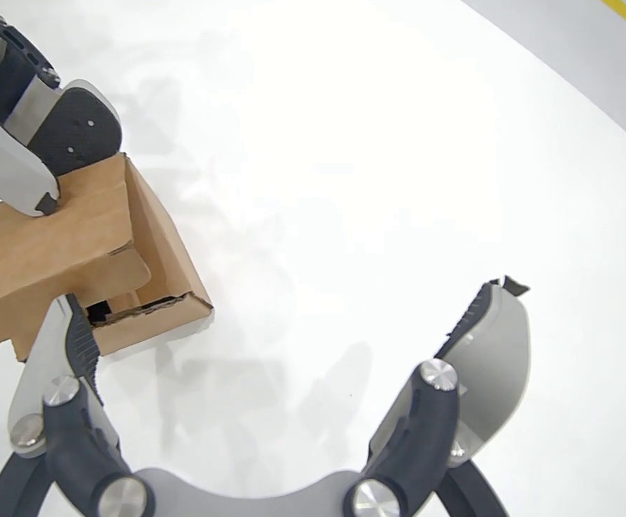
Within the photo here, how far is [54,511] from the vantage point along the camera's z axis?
18.2 cm

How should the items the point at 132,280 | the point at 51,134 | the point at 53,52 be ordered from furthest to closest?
the point at 53,52
the point at 51,134
the point at 132,280

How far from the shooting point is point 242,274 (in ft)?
0.775

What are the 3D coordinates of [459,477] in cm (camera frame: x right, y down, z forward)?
(3.4, 5.1, 8.0)

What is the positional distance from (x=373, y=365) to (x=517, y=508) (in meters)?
0.137

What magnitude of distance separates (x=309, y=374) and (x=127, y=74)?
10.73 inches

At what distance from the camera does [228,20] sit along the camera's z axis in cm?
28.2

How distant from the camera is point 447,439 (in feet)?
0.234

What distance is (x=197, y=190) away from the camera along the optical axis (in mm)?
245

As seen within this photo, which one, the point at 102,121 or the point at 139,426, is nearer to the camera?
the point at 102,121

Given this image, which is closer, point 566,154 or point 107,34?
point 107,34

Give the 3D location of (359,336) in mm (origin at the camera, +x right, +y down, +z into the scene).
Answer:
(30, 54, 239)

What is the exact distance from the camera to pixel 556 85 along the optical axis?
31.5 cm

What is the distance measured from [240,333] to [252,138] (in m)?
0.148

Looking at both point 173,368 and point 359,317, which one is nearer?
point 173,368

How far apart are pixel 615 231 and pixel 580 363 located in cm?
11.2

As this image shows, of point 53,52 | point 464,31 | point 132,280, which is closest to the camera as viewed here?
point 132,280

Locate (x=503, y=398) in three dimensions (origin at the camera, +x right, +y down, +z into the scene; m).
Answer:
(0.042, 0.032, 0.079)

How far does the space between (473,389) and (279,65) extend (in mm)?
280

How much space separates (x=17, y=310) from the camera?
0.107 m

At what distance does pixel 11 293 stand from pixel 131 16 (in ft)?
0.922

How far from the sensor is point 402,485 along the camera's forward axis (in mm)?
62

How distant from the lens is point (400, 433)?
0.071 m
